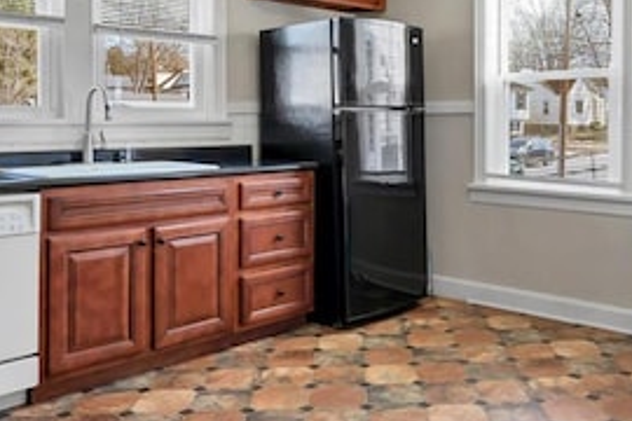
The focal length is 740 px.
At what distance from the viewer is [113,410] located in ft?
9.97

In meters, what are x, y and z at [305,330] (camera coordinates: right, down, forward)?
(-0.03, 0.61, 4.00)

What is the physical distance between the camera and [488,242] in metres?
4.31

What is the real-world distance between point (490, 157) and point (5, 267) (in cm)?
257

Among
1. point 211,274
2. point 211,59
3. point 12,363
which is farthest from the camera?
point 211,59

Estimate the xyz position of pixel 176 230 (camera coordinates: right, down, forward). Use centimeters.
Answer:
(-60, 7, 348)

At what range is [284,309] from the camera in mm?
3938

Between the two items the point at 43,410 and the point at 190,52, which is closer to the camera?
the point at 43,410

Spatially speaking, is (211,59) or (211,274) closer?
(211,274)

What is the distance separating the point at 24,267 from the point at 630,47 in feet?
9.50

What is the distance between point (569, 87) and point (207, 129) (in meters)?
2.04

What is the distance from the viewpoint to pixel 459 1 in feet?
14.1

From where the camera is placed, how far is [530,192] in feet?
13.3

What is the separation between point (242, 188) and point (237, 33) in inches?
43.5

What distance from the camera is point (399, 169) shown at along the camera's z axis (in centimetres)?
427

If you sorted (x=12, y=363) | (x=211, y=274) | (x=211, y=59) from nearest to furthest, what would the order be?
(x=12, y=363) < (x=211, y=274) < (x=211, y=59)

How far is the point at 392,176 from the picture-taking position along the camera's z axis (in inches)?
167

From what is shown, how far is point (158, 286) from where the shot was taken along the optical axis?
11.2 ft

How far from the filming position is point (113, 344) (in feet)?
10.8

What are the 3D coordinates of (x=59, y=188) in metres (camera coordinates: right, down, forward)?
(-0.99, -0.10, 3.12)

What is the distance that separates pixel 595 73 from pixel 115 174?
2433mm

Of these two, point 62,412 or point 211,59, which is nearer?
point 62,412

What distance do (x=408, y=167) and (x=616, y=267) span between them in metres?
1.31
